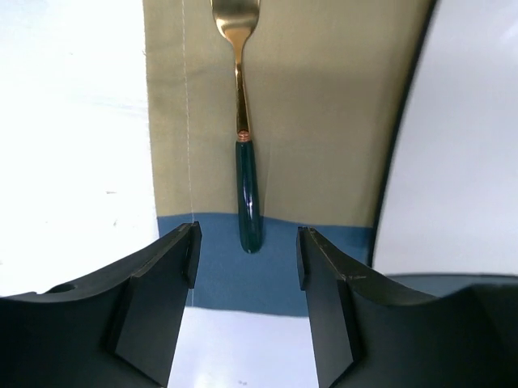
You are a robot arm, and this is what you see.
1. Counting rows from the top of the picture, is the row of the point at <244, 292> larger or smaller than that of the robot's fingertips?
Larger
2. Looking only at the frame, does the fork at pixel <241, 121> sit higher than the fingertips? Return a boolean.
True
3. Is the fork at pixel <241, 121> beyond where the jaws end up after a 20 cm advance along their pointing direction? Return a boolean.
False
